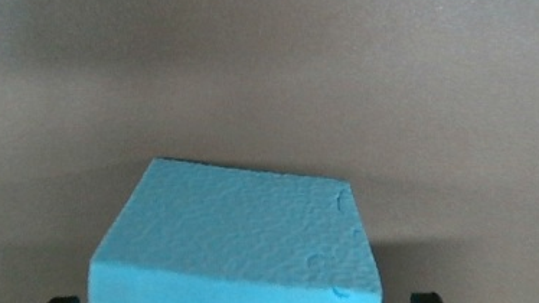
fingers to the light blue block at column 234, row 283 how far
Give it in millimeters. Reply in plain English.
Measured at the fingertips, my distance to the light blue block at column 234, row 283 is 58 millimeters.

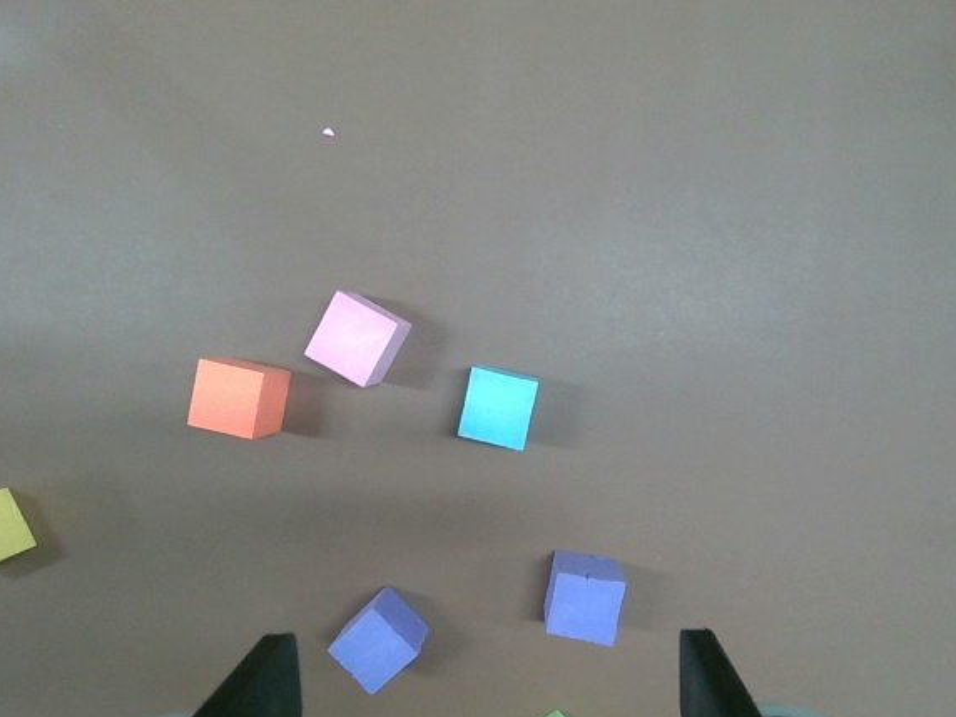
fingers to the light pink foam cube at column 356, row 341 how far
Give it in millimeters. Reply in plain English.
Measured at the fingertips, my distance to the light pink foam cube at column 356, row 341 is 428 millimeters.

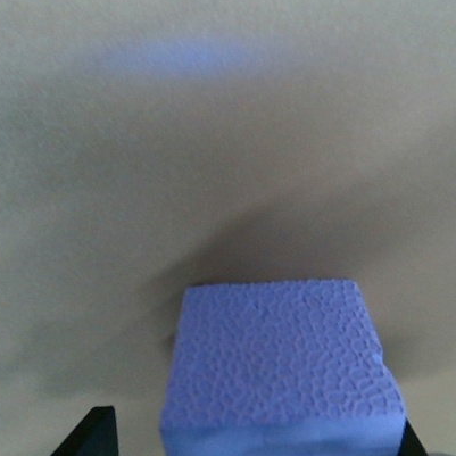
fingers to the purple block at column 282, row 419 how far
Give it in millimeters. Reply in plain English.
Measured at the fingertips, my distance to the purple block at column 282, row 419 is 62 millimeters.

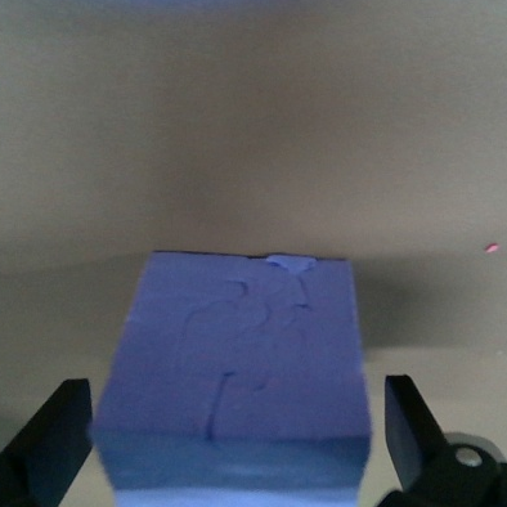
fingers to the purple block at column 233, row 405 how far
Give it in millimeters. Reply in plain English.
Measured at the fingertips, my distance to the purple block at column 233, row 405 is 54 millimeters.

